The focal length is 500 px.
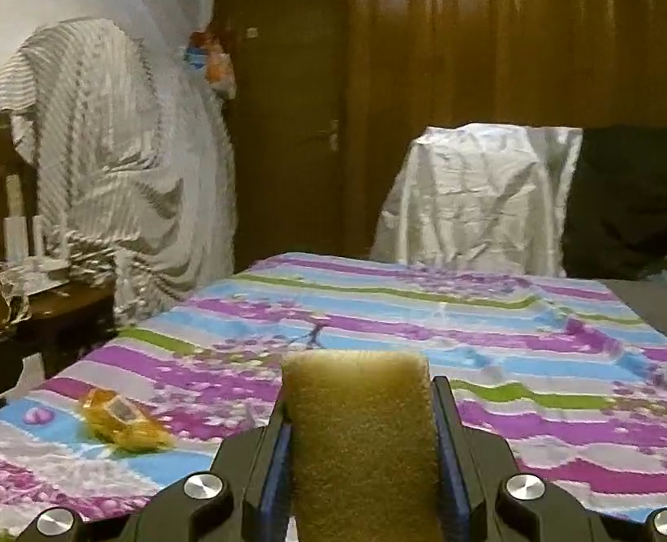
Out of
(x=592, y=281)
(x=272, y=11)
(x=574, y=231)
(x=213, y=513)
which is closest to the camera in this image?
(x=213, y=513)

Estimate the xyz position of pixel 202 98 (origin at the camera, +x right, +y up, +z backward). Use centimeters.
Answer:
(-65.6, 84.8, -231.4)

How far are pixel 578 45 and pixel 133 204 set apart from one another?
1.96 metres

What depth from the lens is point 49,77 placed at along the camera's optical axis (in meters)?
1.41

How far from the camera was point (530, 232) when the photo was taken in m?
1.61

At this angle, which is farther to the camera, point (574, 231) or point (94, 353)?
point (574, 231)

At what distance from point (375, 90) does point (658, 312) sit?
1.59m

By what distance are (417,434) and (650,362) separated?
70.0 cm

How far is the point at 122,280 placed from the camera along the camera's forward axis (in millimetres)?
1387

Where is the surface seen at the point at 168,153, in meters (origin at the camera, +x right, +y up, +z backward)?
(-0.647, 0.453, -1.839)

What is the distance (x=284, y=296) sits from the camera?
1.01 m

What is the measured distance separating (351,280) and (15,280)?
934 mm

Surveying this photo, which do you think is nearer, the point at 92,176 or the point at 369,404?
the point at 369,404

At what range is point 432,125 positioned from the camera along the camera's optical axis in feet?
6.89

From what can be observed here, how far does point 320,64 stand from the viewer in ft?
8.66

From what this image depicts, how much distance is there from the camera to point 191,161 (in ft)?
6.50

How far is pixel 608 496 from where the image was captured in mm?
367

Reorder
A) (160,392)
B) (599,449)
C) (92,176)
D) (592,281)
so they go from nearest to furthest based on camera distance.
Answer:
(599,449)
(160,392)
(592,281)
(92,176)

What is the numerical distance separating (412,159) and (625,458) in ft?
4.66

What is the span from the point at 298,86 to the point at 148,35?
899 mm

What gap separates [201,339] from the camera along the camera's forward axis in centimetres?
74.5

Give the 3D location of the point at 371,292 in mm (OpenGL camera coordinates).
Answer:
(80, -46, -1063)

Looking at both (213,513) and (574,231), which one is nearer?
(213,513)
